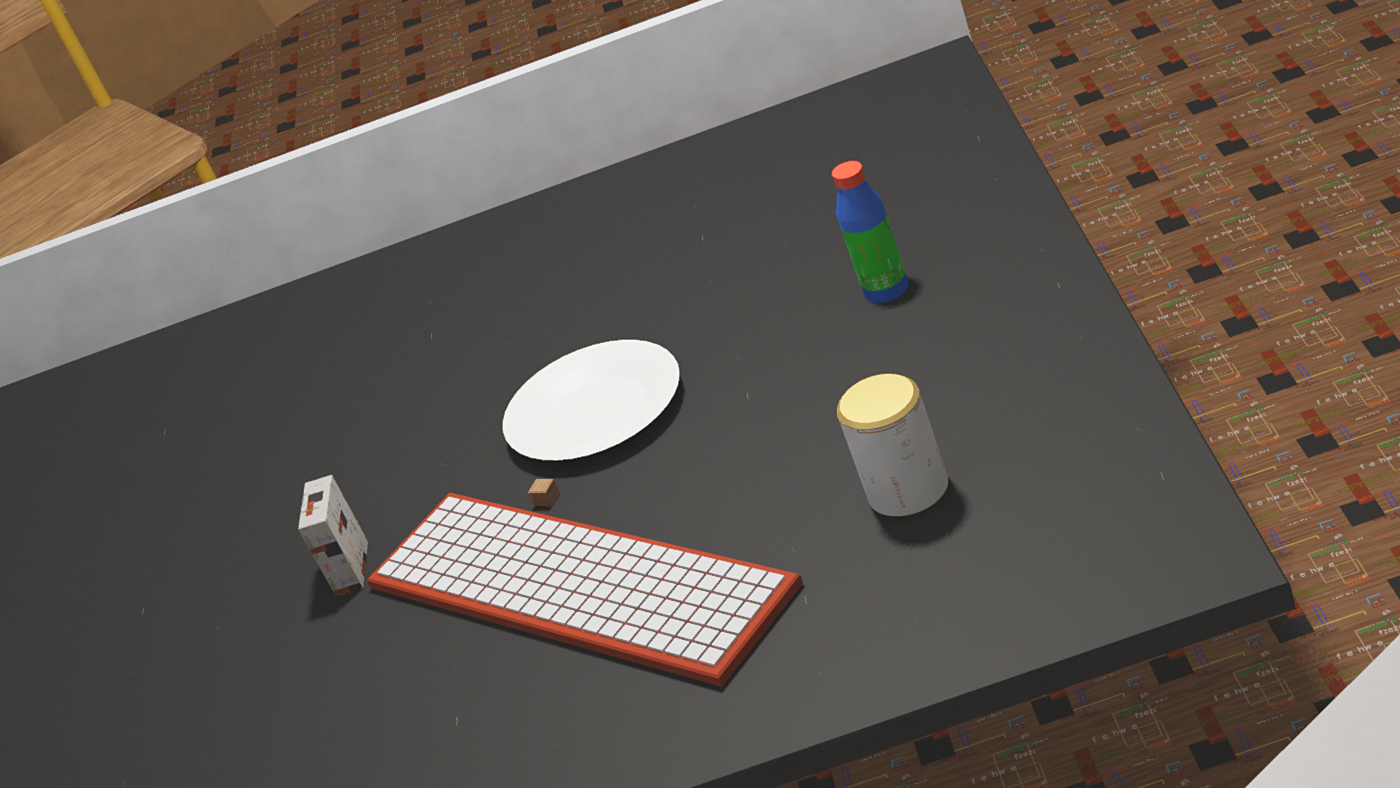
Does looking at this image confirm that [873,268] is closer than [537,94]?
Yes

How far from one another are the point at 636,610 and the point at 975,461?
0.332 meters

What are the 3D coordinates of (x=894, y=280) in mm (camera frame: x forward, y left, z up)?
(2188, -196, 114)

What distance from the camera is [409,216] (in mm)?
2692

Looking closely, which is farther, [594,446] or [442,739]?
[594,446]

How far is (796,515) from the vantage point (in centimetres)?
197.4

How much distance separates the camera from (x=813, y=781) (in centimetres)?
280.2

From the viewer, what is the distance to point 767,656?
1837 millimetres

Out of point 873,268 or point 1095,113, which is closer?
point 873,268

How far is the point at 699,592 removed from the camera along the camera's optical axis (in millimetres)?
1905

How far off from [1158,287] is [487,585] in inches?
66.82

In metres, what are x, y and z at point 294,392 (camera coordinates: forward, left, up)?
(2.432, 0.454, 0.002)

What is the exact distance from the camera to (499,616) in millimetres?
1976

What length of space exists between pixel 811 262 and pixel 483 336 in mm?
377

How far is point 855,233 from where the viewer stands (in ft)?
7.065

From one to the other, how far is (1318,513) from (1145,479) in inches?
44.32

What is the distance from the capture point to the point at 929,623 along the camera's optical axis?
5.923 ft
